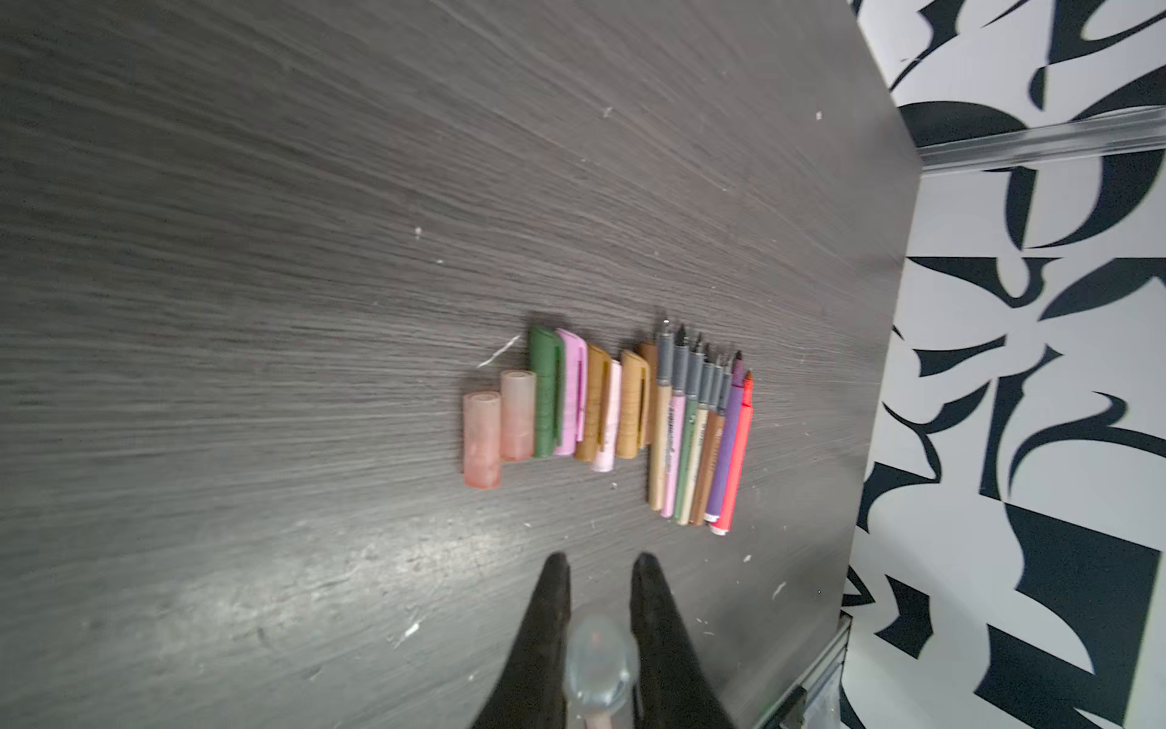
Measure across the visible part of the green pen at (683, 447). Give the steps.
Physical size ≈ 12.0 cm
Edges: (674, 520), (699, 337)
Size in pixels = √((699 − 674)² + (520 − 337)²) = 185 px
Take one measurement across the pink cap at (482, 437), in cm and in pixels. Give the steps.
Physical size ≈ 3.9 cm
Edges: (482, 392), (482, 488)
Size in pixels = 488 − 392 = 96 px
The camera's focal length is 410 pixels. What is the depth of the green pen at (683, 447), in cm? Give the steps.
Depth = focal length × physical size / size in pixels = 410 × 12.0 / 185 = 26.6 cm
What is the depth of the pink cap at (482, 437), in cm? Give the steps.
Depth = focal length × physical size / size in pixels = 410 × 3.9 / 96 = 16.7 cm
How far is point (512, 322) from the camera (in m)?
0.187
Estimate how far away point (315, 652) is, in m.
0.151
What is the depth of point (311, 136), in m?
0.130
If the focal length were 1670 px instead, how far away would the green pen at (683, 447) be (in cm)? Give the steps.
Depth = focal length × physical size / size in pixels = 1670 × 12.0 / 185 = 108.3 cm
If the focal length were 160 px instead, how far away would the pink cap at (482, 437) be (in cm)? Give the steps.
Depth = focal length × physical size / size in pixels = 160 × 3.9 / 96 = 6.5 cm
